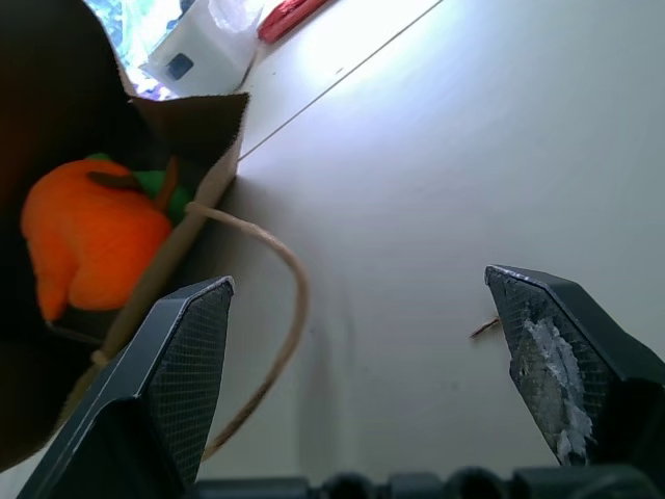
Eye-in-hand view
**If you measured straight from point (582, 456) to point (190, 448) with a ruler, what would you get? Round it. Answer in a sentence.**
The vector from point (582, 456) to point (190, 448) has a length of 7 centimetres.

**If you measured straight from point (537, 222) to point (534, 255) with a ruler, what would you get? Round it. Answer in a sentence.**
The vector from point (537, 222) to point (534, 255) has a length of 1 centimetre.

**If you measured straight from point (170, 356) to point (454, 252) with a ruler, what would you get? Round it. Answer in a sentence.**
The vector from point (170, 356) to point (454, 252) has a length of 11 centimetres.

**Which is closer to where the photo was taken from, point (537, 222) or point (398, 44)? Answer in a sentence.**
Of the two, point (537, 222) and point (398, 44), the one nearest the camera is point (537, 222).

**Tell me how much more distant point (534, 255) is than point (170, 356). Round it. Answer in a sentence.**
With point (170, 356) set to zero depth, point (534, 255) sits at 6 centimetres.

